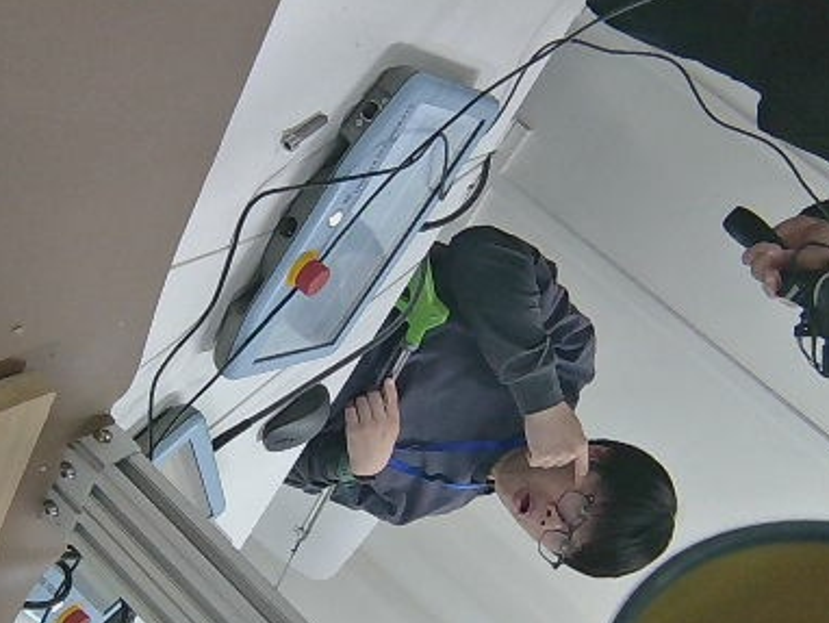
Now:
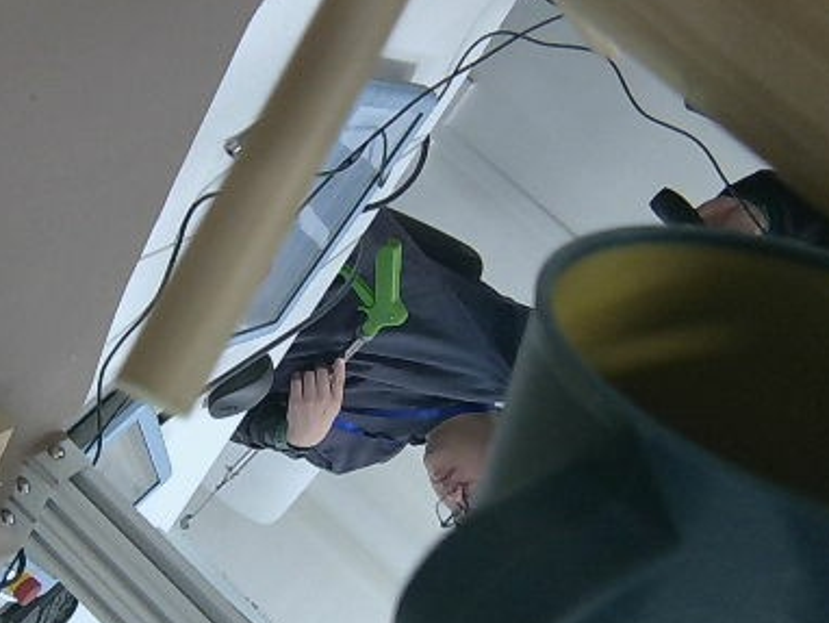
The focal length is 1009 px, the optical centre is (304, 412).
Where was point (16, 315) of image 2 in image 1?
[60, 260]
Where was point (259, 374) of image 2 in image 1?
[316, 405]
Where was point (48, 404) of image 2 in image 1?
[95, 378]
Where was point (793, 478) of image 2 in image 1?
out of view
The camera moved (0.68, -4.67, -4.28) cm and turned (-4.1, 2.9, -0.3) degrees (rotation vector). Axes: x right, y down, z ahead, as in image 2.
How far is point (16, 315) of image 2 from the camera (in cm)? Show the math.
Same point in image 1: (60, 260)
Lens distortion: small
With the camera's turn undone = (60, 260) rotated by (4.1, -2.9, 0.3) degrees = (2, 181)
Disparity in y = 181 - 315 = -134 px
Pixels from centre = 181 - 412 = -231 px
Depth = (focal length * move down - pixels from centre * move ahead) / disparity = (1009 * (-4.67) - (-231) * (-4.28)) / (-134) = (-4712.03 - 988.68) / (-134) = -5700.71 / (-134) = 42.5 cm
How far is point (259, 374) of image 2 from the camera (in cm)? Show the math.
Same point in image 1: (316, 405)
Lens distortion: small
With the camera's turn undone = (316, 405) rotated by (4.1, -2.9, 0.3) degrees = (265, 333)
Disparity in y = 333 - 374 = -41 px
Pixels from centre = 333 - 412 = -79 px
Depth = (focal length * move down - pixels from centre * move ahead) / disparity = (1009 * (-4.67) - (-79) * (-4.28)) / (-41) = (-4712.03 - 338.12) / (-41) = -5050.15 / (-41) = 123.2 cm
